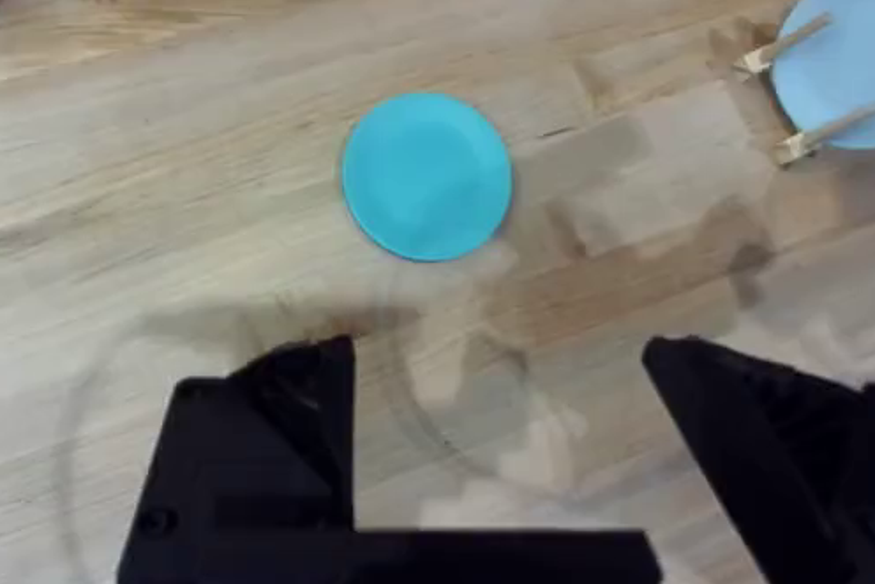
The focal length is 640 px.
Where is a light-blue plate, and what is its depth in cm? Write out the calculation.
Position in the image: (424, 166)
Endpoints: (341, 177), (512, 177)
Span in pixels = 512 − 341 = 171 px
True span ≈ 11.7 cm
Depth = focal length × true span ÷ span in pixels = 640 × 11.7 ÷ 171 = 43.8 cm
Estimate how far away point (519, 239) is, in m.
0.440
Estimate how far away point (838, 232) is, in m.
0.472
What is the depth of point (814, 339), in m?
0.460
